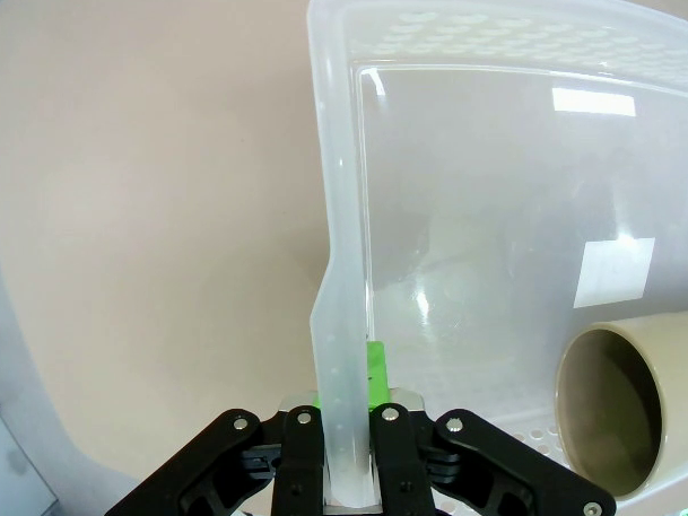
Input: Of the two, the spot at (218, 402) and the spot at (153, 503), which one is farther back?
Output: The spot at (218, 402)
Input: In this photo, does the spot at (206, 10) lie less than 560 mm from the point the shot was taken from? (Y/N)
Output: Y
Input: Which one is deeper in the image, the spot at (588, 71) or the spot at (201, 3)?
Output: The spot at (201, 3)
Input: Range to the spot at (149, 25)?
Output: 237 mm
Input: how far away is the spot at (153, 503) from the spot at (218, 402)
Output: 273 mm
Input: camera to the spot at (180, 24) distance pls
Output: 232 mm
